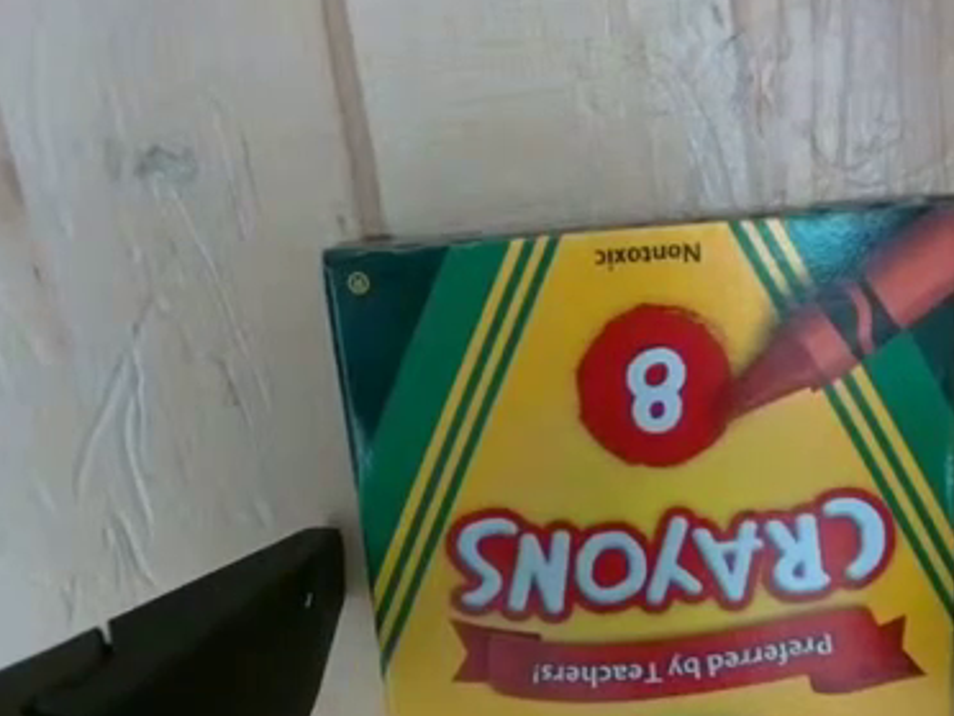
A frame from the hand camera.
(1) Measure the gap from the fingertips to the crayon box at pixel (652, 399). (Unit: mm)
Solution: 28 millimeters
